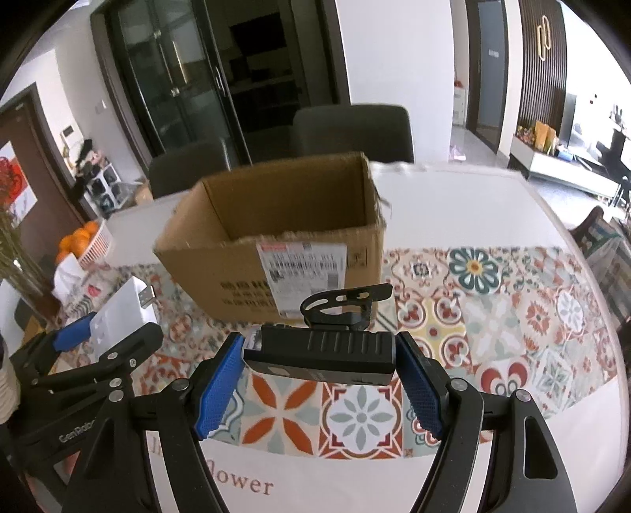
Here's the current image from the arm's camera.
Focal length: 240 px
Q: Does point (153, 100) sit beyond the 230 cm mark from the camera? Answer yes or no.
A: no
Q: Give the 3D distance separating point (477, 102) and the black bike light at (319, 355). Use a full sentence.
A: The black bike light at (319, 355) lies at a distance from point (477, 102) of about 385 cm.
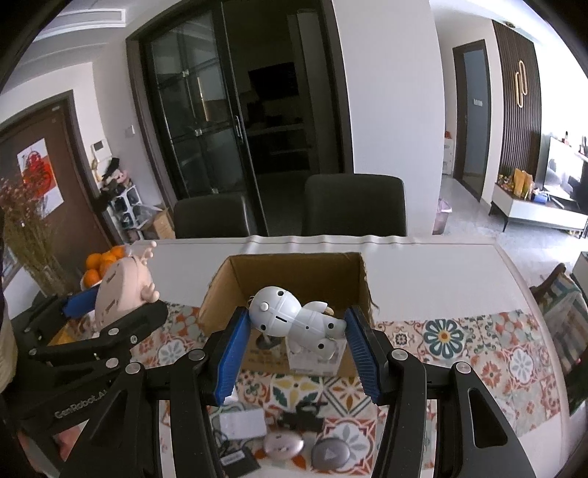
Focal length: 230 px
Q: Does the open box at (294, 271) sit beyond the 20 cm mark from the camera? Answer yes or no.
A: yes
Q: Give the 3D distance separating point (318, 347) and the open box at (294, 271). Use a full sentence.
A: The open box at (294, 271) lies at a distance from point (318, 347) of about 28 cm.
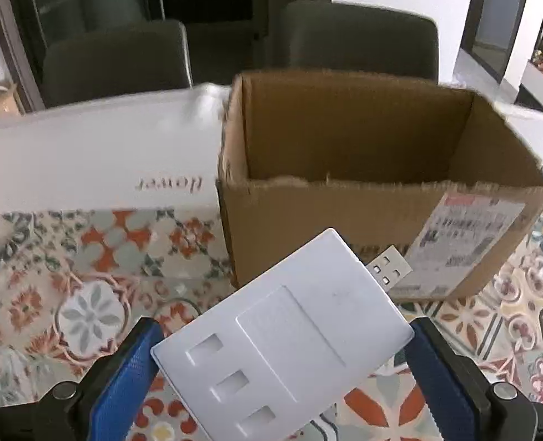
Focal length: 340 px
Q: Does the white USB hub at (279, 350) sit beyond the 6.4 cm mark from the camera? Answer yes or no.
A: yes
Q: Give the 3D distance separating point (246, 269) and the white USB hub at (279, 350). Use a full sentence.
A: The white USB hub at (279, 350) lies at a distance from point (246, 269) of about 14 cm.
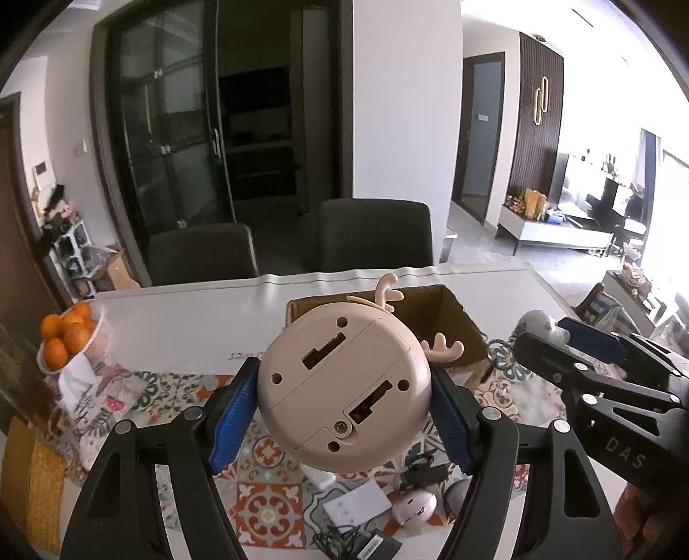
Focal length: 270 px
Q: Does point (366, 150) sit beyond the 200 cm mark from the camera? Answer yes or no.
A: no
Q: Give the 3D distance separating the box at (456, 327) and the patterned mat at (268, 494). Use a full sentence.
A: The patterned mat at (268, 494) lies at a distance from the box at (456, 327) of about 36 cm.
